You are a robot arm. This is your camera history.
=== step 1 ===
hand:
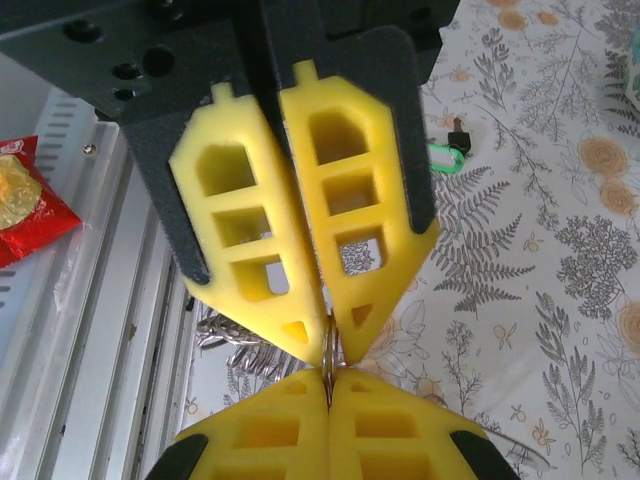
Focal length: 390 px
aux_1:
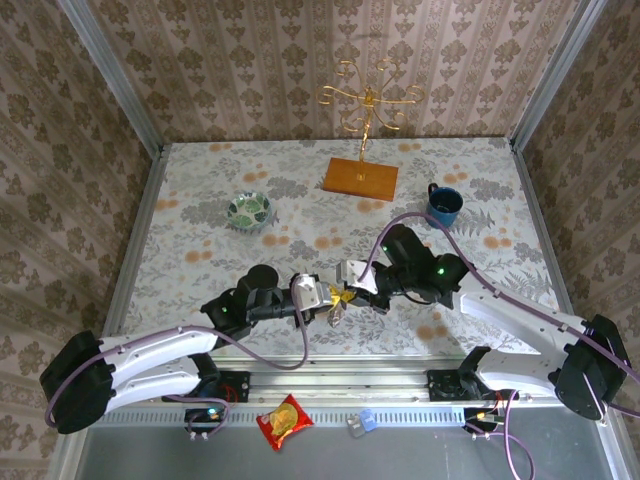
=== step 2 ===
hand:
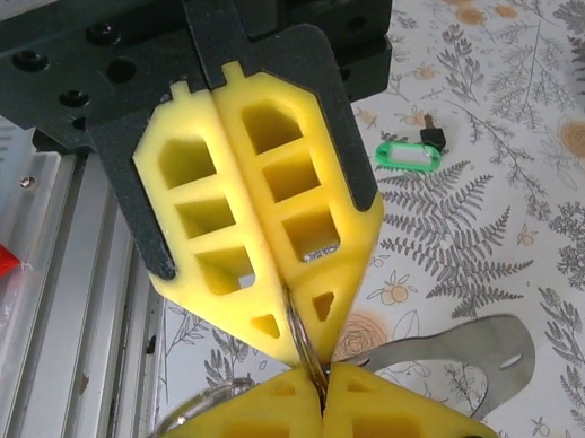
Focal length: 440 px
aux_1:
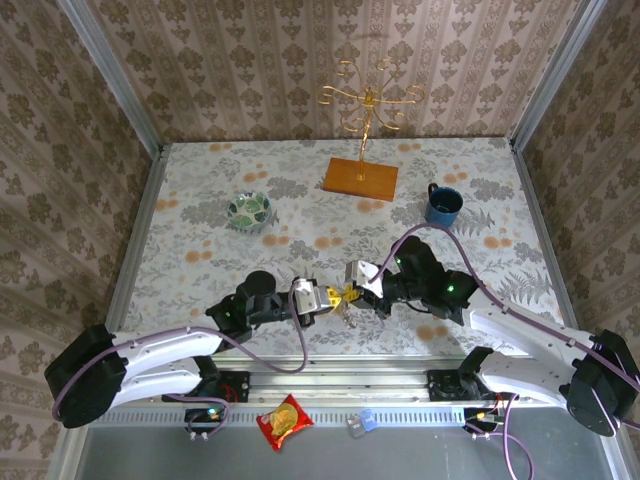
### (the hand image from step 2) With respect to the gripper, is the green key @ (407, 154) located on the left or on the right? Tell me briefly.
Right!

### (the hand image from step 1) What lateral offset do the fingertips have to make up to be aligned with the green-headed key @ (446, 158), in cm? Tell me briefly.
10.0cm right, approximately.

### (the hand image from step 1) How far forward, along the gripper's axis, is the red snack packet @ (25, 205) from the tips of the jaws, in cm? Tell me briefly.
17.8cm.

